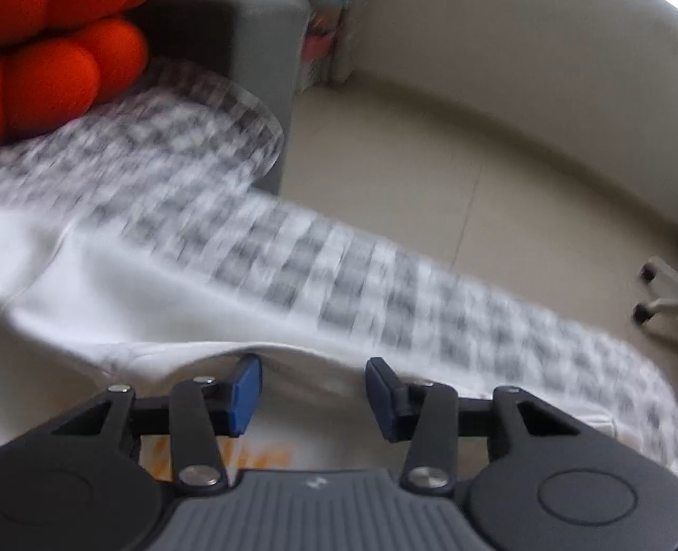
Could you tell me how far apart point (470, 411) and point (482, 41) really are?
1.818 m
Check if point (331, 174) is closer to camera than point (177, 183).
no
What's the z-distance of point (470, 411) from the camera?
0.084 m
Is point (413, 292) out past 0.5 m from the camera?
no
